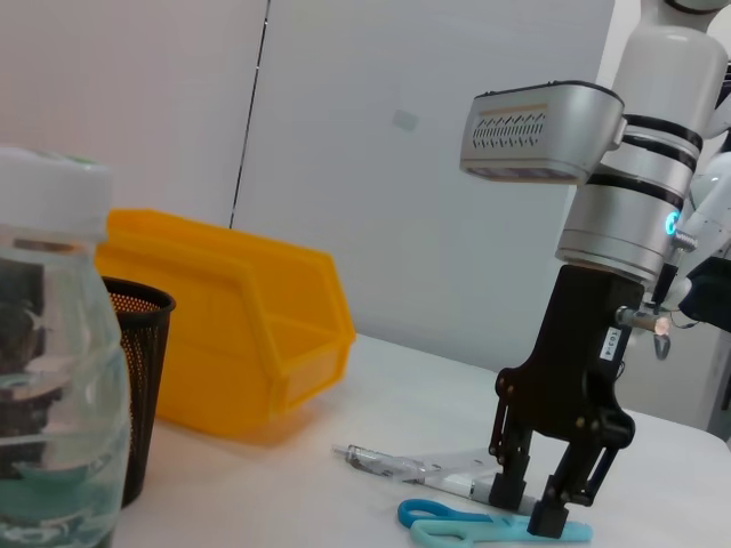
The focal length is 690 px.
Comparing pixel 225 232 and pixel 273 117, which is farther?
pixel 273 117

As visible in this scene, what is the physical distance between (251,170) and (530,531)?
0.59 m

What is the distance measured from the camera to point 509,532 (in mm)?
401

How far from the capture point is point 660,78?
396 millimetres

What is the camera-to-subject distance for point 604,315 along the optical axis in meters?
0.39

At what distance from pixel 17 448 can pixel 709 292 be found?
2.05 metres

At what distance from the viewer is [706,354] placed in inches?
87.39

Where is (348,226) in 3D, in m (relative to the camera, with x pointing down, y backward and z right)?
(-0.063, -0.856, -0.011)

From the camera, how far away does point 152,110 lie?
68.1cm

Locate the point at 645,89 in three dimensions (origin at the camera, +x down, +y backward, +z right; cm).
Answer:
(-10.7, -39.9, 16.4)

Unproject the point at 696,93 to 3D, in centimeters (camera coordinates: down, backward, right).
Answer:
(-10.3, -39.2, 18.9)

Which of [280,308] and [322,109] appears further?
[322,109]

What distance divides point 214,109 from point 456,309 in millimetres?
366

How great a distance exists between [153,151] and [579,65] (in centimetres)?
46.8

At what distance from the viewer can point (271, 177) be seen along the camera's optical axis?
2.851ft

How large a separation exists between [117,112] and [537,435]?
18.49 inches

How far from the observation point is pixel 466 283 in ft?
2.73

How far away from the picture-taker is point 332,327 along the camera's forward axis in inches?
21.51

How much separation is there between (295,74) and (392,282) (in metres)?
0.28

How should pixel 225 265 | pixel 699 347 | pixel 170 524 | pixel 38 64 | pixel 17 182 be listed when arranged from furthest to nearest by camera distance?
pixel 699 347 → pixel 38 64 → pixel 225 265 → pixel 170 524 → pixel 17 182

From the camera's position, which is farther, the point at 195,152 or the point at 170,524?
the point at 195,152

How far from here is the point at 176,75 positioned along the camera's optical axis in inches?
27.81

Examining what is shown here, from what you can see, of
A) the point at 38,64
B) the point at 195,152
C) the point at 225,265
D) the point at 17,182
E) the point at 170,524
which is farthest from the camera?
the point at 195,152
